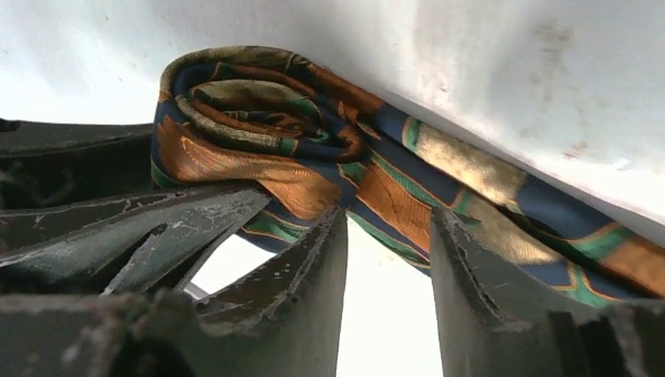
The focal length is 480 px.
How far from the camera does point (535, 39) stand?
4.87 inches

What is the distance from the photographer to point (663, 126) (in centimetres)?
11.5

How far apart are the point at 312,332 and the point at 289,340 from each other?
0.021 metres

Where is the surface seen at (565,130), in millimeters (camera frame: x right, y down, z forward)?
(68, -17, 133)

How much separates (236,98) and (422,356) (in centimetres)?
16.4

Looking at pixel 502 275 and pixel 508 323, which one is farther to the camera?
pixel 502 275

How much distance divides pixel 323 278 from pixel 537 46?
83 mm

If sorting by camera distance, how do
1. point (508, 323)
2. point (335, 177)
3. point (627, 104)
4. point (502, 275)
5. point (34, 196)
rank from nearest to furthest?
point (508, 323) < point (502, 275) < point (627, 104) < point (335, 177) < point (34, 196)

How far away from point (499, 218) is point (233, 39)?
12.8cm

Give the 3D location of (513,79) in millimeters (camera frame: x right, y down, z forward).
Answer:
(53, -32, 134)

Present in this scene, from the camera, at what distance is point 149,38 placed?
0.242 m

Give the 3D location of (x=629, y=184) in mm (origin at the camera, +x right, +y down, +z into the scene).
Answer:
(85, -1, 129)

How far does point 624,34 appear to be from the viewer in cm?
10.9

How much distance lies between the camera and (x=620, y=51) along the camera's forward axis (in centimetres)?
11.1

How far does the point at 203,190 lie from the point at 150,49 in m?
0.114

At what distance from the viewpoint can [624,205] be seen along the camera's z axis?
0.440 ft

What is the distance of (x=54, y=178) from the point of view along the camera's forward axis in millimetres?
180

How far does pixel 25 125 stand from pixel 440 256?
0.496ft

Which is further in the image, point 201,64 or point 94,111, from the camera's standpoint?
point 94,111

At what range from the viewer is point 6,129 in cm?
17.6

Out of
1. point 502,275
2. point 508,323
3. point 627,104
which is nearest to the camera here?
point 508,323

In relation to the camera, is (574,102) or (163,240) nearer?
(574,102)

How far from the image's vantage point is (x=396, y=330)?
0.829ft
